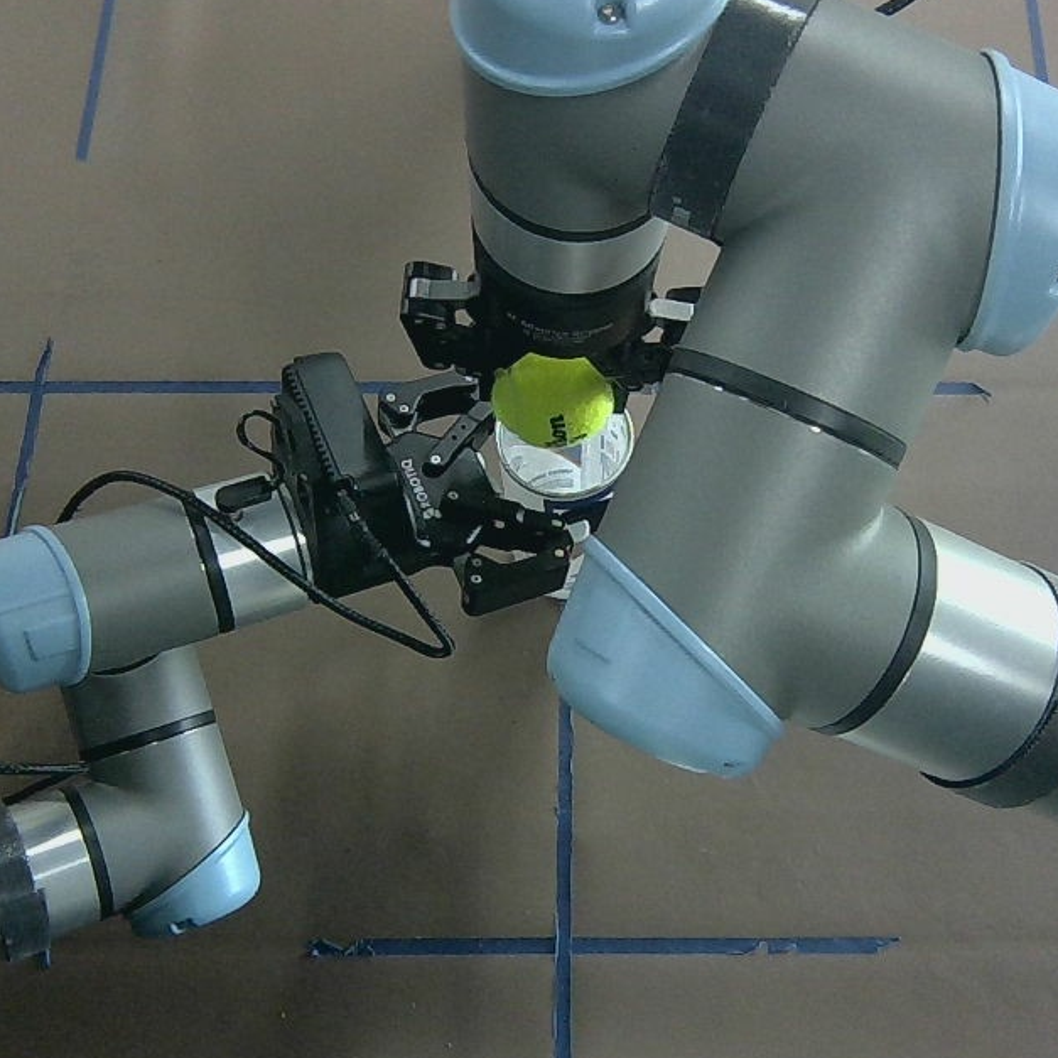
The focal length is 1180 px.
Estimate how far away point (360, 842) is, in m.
0.778
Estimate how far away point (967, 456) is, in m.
0.884
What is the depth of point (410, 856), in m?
0.775
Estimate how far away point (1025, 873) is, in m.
0.775
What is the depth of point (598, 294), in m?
0.454
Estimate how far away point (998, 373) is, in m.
0.903
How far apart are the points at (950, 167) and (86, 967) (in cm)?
70.9
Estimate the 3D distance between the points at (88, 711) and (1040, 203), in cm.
54.6
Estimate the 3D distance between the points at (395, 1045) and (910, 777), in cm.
37.6
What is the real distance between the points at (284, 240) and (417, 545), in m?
0.432
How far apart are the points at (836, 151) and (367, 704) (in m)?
0.586
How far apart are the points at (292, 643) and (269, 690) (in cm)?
3.6
